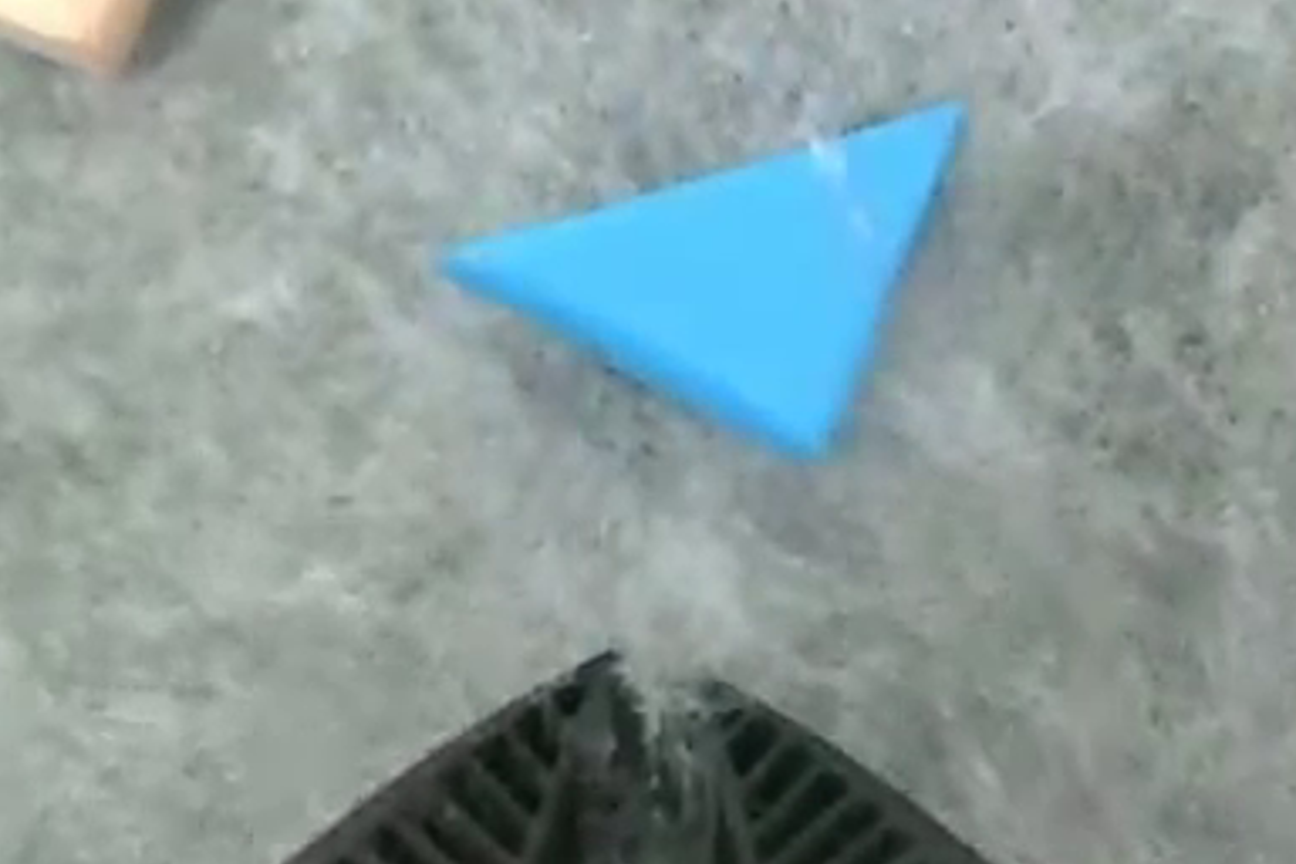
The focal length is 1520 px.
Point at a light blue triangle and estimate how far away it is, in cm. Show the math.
Pixel: (734, 271)
Edges: (701, 175), (780, 447)
Size in pixels = √((780 - 701)² + (447 - 175)²) = 283 px
Actual size ≈ 2.3 cm
Depth = focal length · actual size / size in pixels = 1520 · 2.3 / 283 = 12.4 cm
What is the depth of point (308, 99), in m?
0.126
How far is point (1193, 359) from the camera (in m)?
0.145
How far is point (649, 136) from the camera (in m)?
0.134
